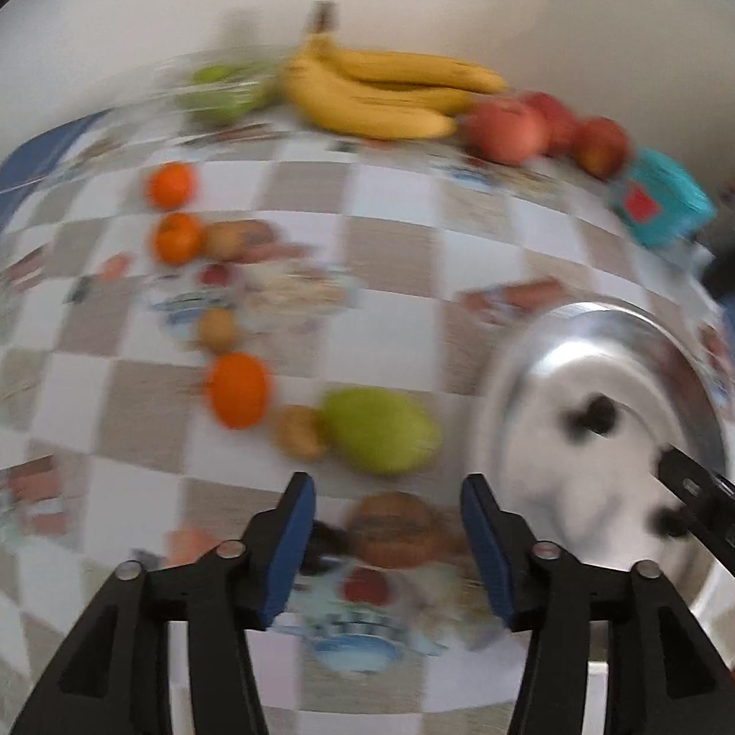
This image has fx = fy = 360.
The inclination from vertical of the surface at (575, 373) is 82 degrees.
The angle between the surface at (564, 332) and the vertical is 33 degrees.
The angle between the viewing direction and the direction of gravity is 23 degrees.
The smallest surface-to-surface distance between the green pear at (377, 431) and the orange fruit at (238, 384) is 0.026 metres.
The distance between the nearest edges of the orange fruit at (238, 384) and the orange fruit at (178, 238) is 0.089 metres.
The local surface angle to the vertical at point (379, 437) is 70 degrees.
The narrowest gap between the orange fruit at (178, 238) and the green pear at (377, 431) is 0.133 metres.
